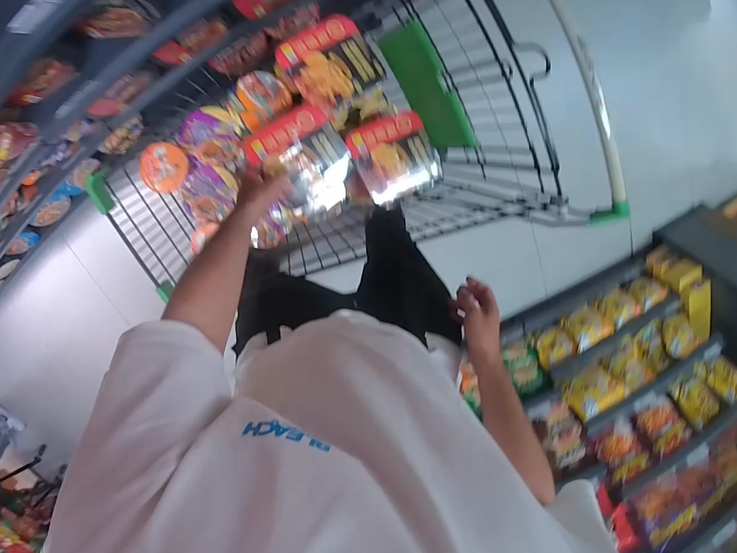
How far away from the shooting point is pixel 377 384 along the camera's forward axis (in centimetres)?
36.4

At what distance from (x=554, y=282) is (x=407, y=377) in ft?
4.61

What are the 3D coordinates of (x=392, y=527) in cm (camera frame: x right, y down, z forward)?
(2.2, 15.4, 19.9)

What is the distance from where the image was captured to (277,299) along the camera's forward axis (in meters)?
1.18

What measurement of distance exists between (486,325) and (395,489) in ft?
1.25

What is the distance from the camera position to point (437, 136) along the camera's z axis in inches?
28.71

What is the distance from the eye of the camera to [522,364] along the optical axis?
4.708ft

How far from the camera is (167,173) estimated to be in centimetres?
70.3

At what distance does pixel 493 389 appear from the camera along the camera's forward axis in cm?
53.3

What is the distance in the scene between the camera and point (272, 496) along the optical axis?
20.0cm

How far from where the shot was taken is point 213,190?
75.0 centimetres

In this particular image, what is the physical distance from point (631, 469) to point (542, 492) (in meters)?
0.84

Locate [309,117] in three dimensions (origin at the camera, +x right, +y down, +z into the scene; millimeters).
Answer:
(-99, -307, 675)

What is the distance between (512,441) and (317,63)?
0.72 meters

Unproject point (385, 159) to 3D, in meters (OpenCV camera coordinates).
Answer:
(0.041, -0.239, 0.751)

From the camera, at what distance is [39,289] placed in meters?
1.20

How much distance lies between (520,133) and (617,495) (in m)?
1.04
